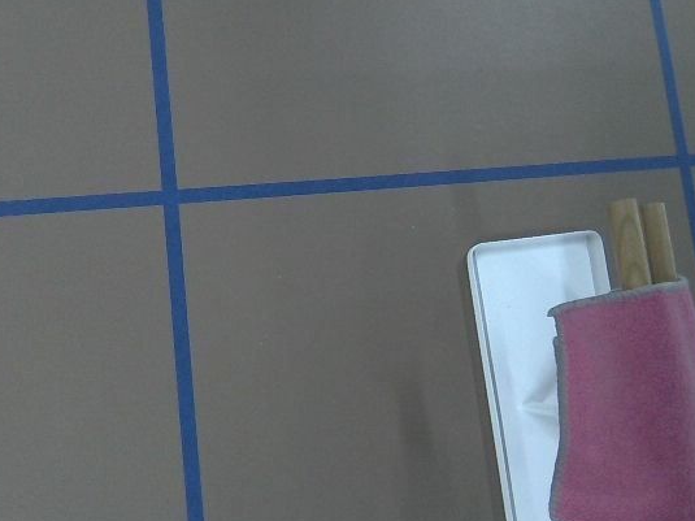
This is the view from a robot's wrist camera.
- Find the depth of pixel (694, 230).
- 485 millimeters
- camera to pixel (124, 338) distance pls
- 390 millimeters
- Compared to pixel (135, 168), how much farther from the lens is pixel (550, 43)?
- 76 millimeters
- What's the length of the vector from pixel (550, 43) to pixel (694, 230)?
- 188 millimeters
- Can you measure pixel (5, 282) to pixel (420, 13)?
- 350 millimeters
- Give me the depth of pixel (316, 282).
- 420 millimeters
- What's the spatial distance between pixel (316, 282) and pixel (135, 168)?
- 145 millimeters
